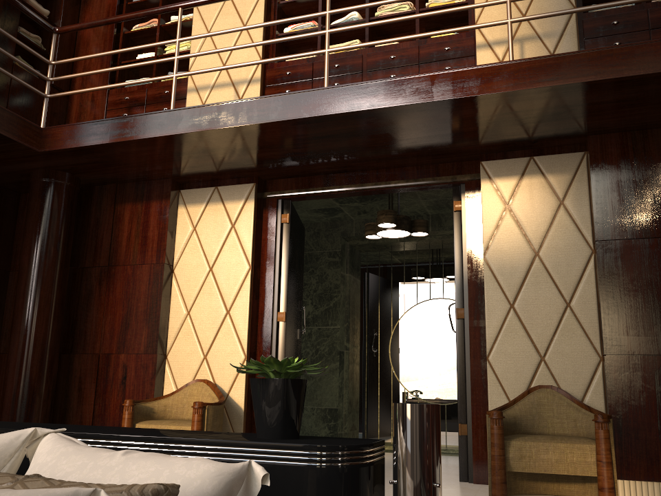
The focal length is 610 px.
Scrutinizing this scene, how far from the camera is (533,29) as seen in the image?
377 centimetres

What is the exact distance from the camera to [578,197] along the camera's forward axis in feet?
11.3

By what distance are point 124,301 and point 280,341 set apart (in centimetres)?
112

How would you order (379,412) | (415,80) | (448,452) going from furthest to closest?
1. (379,412)
2. (448,452)
3. (415,80)

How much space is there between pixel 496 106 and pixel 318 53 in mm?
1028

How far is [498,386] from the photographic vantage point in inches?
133

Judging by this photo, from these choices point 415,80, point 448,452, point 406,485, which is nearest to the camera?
point 406,485

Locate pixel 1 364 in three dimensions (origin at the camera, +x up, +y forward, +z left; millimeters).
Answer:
(-845, 4409, 2381)

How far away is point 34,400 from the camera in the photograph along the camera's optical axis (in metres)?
3.87

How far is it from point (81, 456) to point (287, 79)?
3.47 meters

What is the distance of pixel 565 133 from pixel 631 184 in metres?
0.45

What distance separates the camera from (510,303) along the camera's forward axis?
3.46 metres

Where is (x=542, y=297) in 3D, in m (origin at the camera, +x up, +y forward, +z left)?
(-0.28, 3.40, -1.18)

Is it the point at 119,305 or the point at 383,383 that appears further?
the point at 383,383

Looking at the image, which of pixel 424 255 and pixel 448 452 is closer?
pixel 448 452

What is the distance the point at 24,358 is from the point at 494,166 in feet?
10.4

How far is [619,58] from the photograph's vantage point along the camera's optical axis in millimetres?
2818

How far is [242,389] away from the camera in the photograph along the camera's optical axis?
3862mm

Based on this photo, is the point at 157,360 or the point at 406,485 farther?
the point at 157,360

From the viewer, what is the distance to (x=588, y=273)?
132 inches

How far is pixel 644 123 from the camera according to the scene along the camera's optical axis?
326 cm

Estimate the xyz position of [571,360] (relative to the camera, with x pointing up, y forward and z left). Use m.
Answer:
(-0.60, 3.28, -1.30)

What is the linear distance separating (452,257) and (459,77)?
271cm
